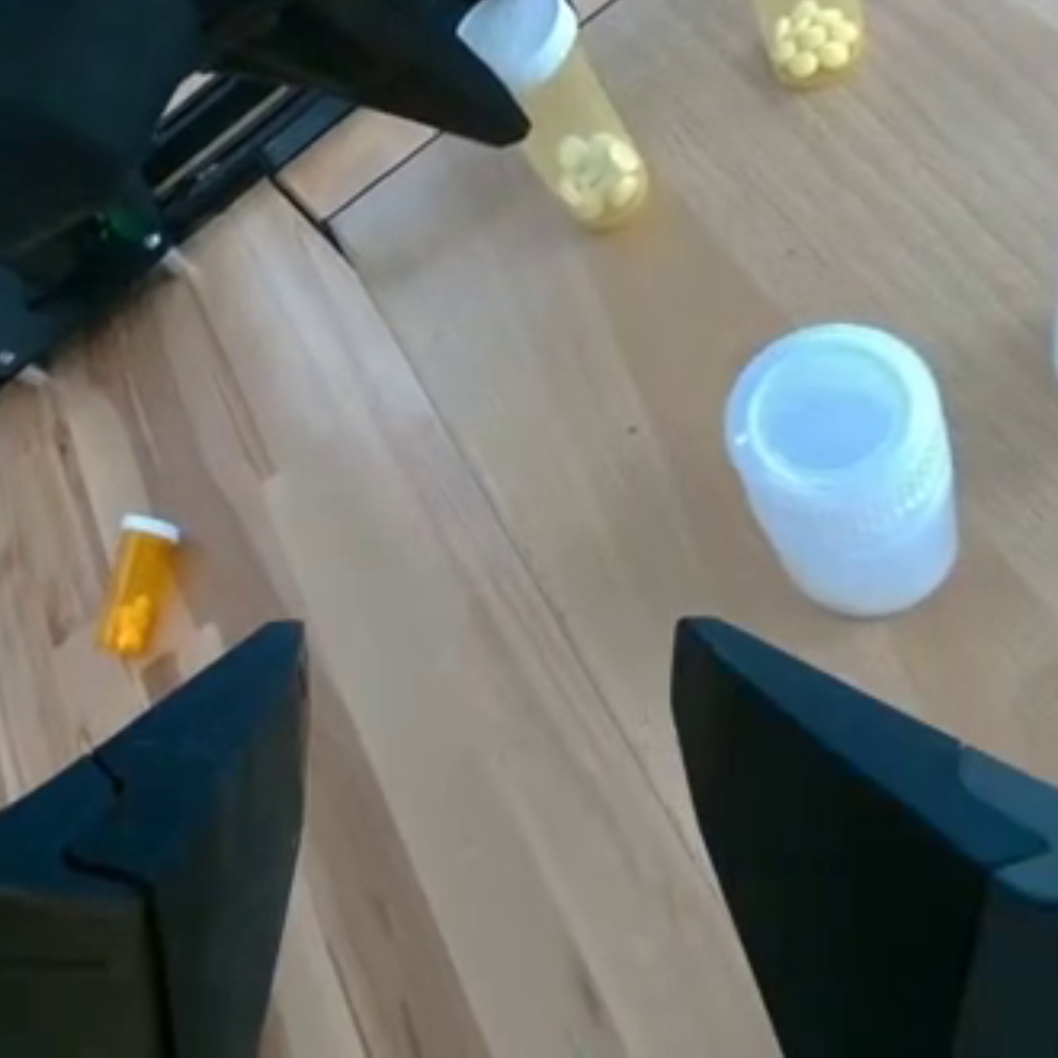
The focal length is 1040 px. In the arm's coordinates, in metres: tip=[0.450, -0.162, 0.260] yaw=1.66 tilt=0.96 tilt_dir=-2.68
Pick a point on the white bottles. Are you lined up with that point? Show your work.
White bottles: at (844, 466)
Where the gripper would land if it went straight down: (743, 837)
Offset right in the image ≈ 0.035 m
Offset up in the image ≈ 0.043 m
Image right, in the arm's axes = (cos(yaw), sin(yaw)) = (cos(1.66), sin(1.66)) = (-0.089, 0.996)
Image up, in the arm's axes = (-sin(yaw), cos(yaw)) = (-0.996, -0.089)
Move = offset right · image right + offset up · image up = 0.035 · (-0.089, 0.996) + 0.043 · (-0.996, -0.089) = (-0.046, 0.031) m
Goal = tip + move = (0.450, -0.162) + (-0.046, 0.031) = (0.404, -0.131) m
Distance to move = √((-0.046)² + 0.031²) = 0.055 m
Lined up (within 0.02 m)? 0.055 ≥ 0.02, so no
